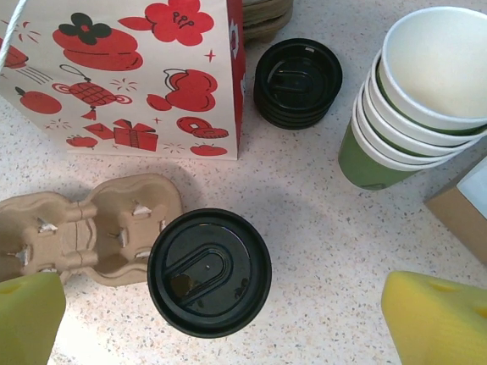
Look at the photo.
1. Suppose you stand behind the camera facing the same way. Which shoulder, left or right, is the brown pulp cup carrier farther from?
Right
2. If you nudge a selection box from the brown pulp cup carrier to the takeout coffee on this image using arrow keys, do you press left or right?
Right
